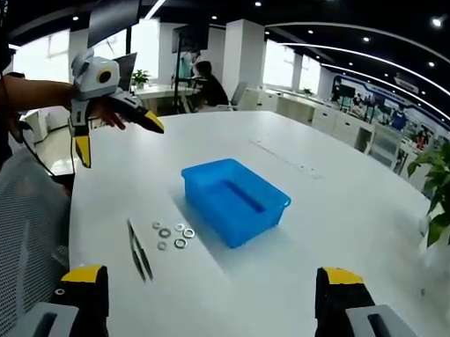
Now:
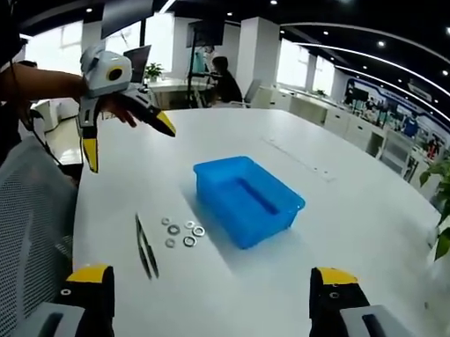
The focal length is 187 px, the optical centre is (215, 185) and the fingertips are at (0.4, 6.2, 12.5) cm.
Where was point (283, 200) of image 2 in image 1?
[269, 199]
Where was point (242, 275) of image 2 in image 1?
[233, 274]
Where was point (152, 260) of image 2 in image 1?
[145, 263]
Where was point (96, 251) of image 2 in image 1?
[90, 255]
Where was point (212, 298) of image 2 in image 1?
[205, 298]
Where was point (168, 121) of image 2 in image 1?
[157, 119]
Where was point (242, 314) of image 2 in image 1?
[235, 311]
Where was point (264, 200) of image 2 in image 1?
[252, 200]
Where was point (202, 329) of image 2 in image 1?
[197, 327]
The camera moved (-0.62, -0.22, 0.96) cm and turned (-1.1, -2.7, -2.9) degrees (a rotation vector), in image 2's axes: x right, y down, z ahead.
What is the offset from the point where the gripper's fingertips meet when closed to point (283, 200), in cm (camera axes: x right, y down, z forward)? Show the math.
In image 1: (269, 199)
Lens distortion: small
Corrected for the turn = (269, 199) rotated by (1.1, 2.7, 2.9) degrees = (278, 199)
Parallax in x = 278 − 283 = -5 px, too small to triangulate
Estimated depth ≈ 30.5 cm
Right of the camera ≈ 11.7 cm
Down from the camera ≈ 2.4 cm
From the fingertips = (right, down, depth) − fingertips = (11.7, 2.4, 30.5) − (0.4, 6.2, 12.5) = (11.3, -3.8, 18.0) cm
Between the fingers? no
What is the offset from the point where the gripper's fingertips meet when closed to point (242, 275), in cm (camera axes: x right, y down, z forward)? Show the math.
In image 1: (233, 274)
Lens distortion: small
Corrected for the turn = (233, 274) rotated by (1.1, 2.7, 2.9) degrees = (237, 271)
Parallax in x = 237 − 242 = -5 px, too small to triangulate
Estimated depth ≈ 21.7 cm
Right of the camera ≈ 3.5 cm
Down from the camera ≈ 11.5 cm
From the fingertips = (right, down, depth) − fingertips = (3.5, 11.5, 21.7) − (0.4, 6.2, 12.5) = (3.1, 5.3, 9.2) cm
Between the fingers? no
